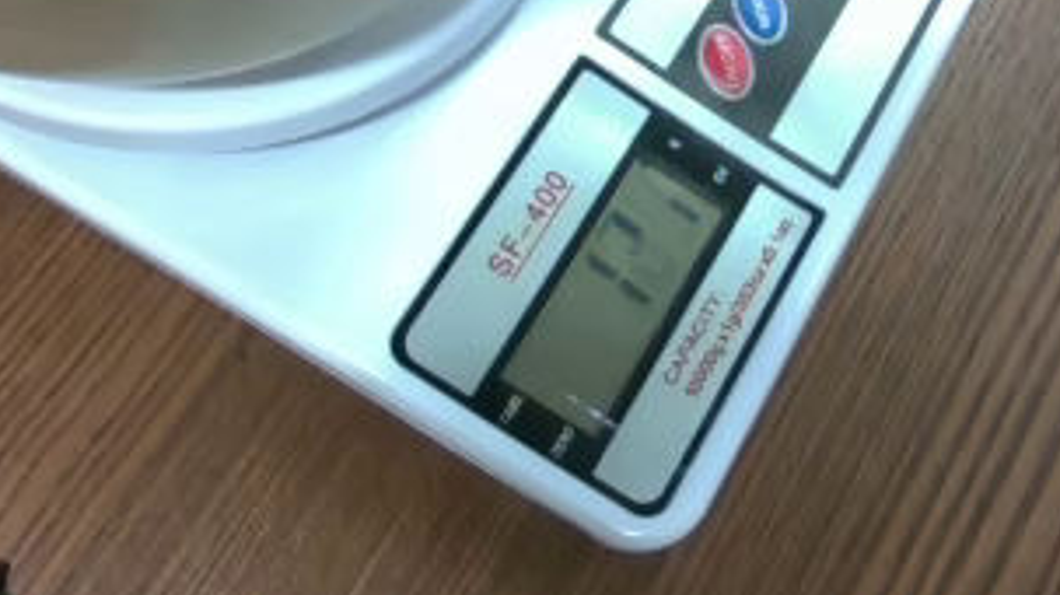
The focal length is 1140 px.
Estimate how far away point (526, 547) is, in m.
0.211
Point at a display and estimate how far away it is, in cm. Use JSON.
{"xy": [582, 351], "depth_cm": 20.3}
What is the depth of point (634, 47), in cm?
22.0
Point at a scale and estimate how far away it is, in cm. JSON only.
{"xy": [526, 201], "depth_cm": 20.8}
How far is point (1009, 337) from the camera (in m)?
0.232
